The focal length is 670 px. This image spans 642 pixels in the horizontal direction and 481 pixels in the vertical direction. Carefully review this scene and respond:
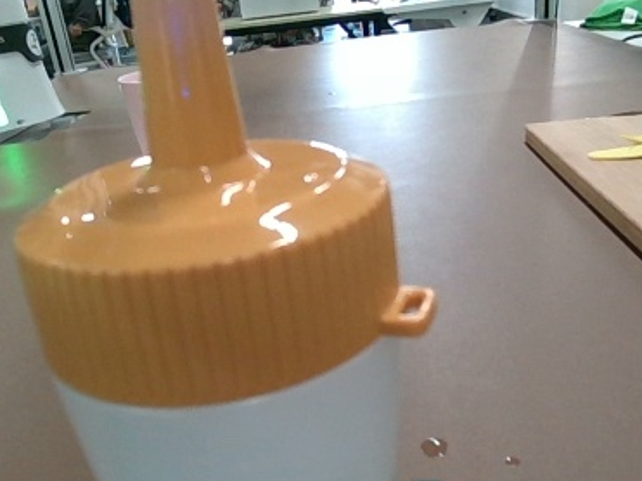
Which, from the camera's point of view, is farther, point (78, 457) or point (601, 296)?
point (601, 296)

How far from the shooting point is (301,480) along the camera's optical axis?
0.089 metres

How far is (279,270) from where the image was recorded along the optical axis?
7.7 cm

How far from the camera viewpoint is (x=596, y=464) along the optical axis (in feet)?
0.829

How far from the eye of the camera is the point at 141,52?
8.5cm

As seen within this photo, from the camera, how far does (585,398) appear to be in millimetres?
291

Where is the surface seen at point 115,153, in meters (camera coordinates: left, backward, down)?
(0.249, -0.824, -0.105)

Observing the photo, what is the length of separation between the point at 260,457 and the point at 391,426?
28 millimetres

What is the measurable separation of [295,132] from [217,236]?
30.02 inches

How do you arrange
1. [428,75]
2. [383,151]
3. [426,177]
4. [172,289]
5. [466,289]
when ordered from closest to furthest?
[172,289] → [466,289] → [426,177] → [383,151] → [428,75]

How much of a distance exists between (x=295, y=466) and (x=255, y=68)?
1.364 metres

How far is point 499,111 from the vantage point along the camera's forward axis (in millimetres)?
812

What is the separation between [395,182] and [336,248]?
53.1 centimetres

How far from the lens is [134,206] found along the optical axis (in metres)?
0.085

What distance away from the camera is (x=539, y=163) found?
0.607m

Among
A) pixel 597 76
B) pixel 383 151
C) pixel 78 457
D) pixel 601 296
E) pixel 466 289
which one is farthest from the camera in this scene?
pixel 597 76

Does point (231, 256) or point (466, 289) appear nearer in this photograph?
point (231, 256)

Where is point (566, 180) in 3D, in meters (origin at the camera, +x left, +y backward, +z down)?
(-0.203, -0.549, -0.049)

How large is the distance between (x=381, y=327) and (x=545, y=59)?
1.134 meters

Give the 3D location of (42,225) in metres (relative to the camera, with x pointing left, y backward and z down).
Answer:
(0.035, -0.086, -0.002)

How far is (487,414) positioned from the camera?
0.288 metres

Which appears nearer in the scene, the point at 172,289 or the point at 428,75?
the point at 172,289

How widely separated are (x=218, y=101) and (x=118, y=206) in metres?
0.019
